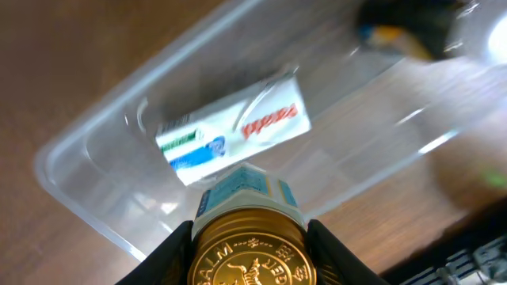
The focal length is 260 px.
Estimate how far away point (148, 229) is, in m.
0.285
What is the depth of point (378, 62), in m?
0.234
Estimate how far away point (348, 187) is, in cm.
29.2
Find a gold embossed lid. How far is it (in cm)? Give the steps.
Pixel: (250, 245)
Edges: (197, 246), (303, 246)
Span in the image = 303 - 197 = 106 px
Real span ≈ 3.1 cm
Distance from the camera = focal length · real span / span in the image = 260 · 3.1 / 106 = 7.6 cm
